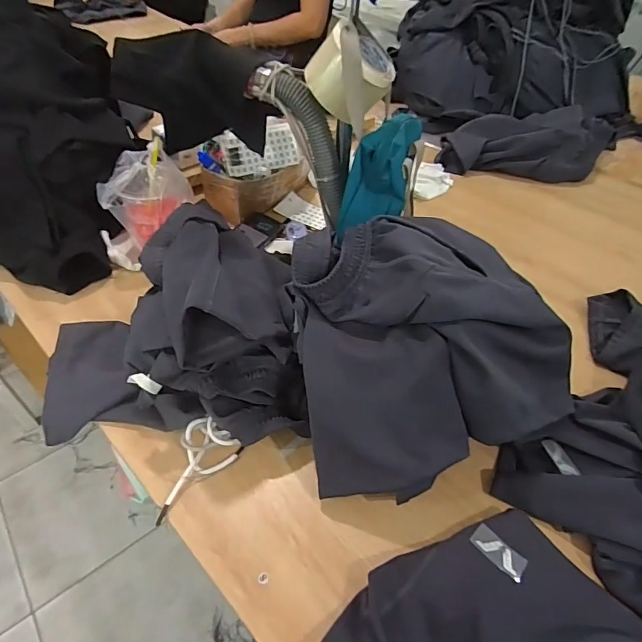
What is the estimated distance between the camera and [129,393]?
22.49 inches

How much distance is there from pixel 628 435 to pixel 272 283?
0.48 metres

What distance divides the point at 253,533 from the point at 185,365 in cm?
20.2

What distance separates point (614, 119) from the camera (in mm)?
1175

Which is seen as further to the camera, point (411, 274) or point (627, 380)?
point (627, 380)

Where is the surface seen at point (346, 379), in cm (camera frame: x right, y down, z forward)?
(2.7, 6.4, 46.9)

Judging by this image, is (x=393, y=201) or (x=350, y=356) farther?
(x=393, y=201)

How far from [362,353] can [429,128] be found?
3.226ft

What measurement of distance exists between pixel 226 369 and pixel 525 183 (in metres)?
0.87

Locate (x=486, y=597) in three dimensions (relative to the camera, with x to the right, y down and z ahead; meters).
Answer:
(0.160, 0.268, 0.420)

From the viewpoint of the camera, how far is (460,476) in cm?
55.0

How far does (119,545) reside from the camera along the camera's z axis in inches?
45.40

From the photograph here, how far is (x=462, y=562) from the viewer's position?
0.45 m

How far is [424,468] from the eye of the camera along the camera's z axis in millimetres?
460

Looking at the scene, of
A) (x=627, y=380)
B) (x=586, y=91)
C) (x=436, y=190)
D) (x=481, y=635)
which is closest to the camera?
(x=481, y=635)

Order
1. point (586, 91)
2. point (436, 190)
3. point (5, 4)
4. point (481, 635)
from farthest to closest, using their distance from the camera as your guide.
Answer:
point (586, 91)
point (436, 190)
point (5, 4)
point (481, 635)

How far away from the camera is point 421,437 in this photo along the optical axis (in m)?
0.45

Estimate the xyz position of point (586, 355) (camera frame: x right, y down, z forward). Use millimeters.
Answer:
(414, 54, 675)

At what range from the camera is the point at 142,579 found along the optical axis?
1096 mm

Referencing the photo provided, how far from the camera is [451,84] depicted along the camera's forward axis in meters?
1.14

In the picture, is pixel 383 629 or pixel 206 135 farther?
pixel 206 135

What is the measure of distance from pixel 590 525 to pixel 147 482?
50.8 centimetres

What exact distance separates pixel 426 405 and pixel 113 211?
1.929ft
